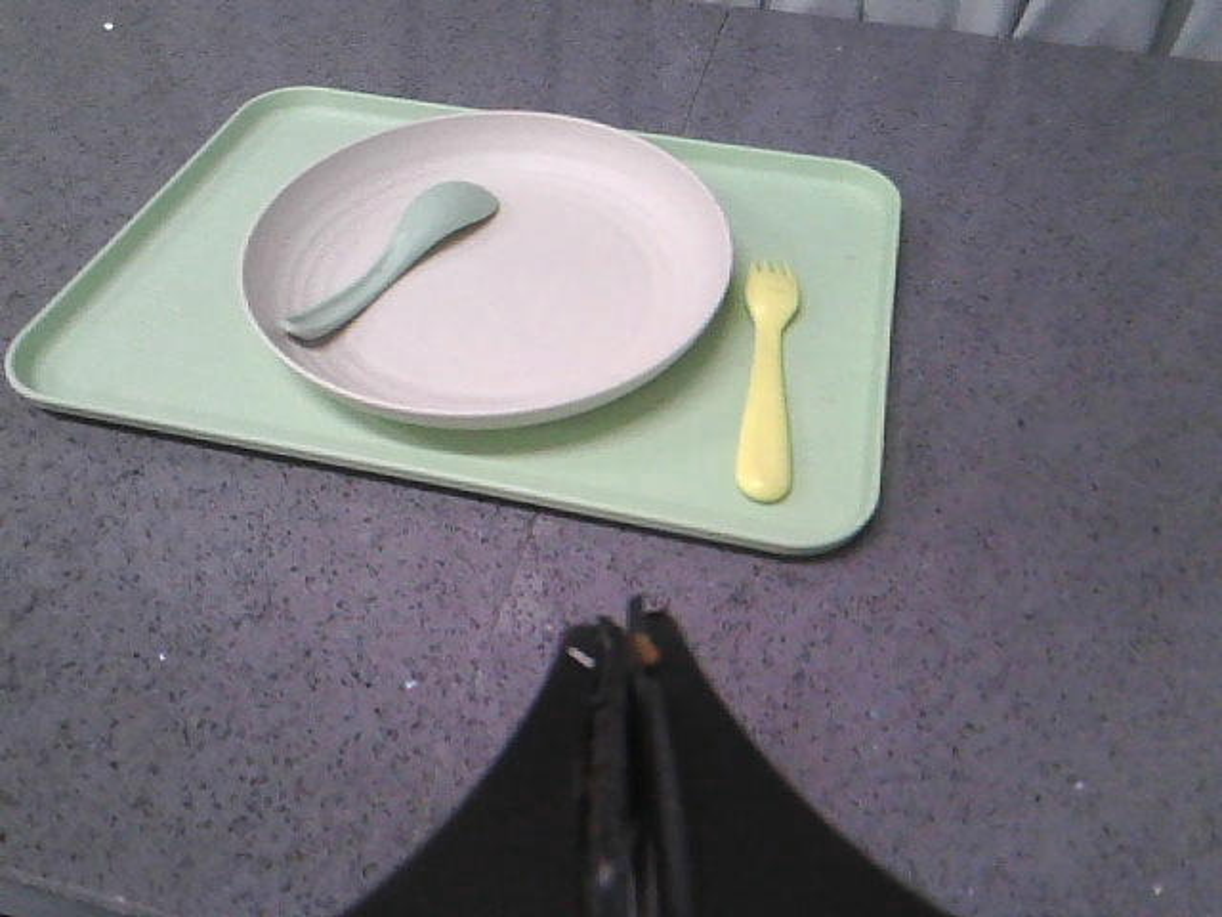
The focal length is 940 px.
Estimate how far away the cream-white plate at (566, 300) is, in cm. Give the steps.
Real size ≈ 22.0 cm
Edges: (241, 269), (730, 269)
Apparent size = 730 - 241 = 489 px
Distance from the camera = focal length × real size / apparent size = 940 × 22.0 / 489 = 42.3 cm
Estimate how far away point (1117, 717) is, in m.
0.318
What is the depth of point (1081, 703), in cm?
32.1
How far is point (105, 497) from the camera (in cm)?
37.8
